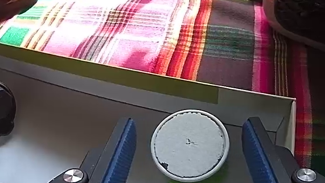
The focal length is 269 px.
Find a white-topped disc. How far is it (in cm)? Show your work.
Position in the image: (190, 150)
Endpoints: (152, 158), (228, 133)
Span in the image = √((228 - 152)² + (158 - 133)²) = 80 px
True span ≈ 3.4 cm
Depth = focal length × true span / span in the image = 269 × 3.4 / 80 = 11.4 cm
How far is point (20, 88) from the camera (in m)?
0.17
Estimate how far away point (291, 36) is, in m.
0.18
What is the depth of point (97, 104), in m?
0.16
